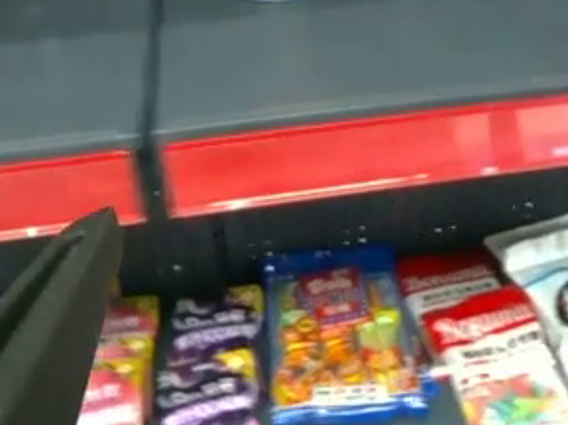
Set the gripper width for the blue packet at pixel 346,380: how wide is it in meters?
0.153 meters
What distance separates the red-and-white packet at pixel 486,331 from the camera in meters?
0.700 meters
